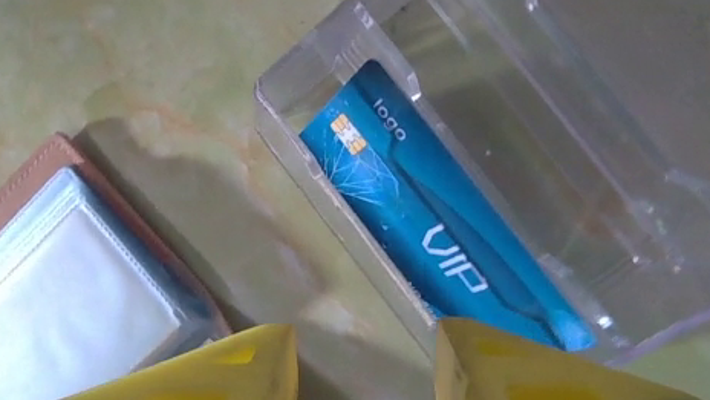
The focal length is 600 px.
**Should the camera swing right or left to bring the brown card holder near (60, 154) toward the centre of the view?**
left

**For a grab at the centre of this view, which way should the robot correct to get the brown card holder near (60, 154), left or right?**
left

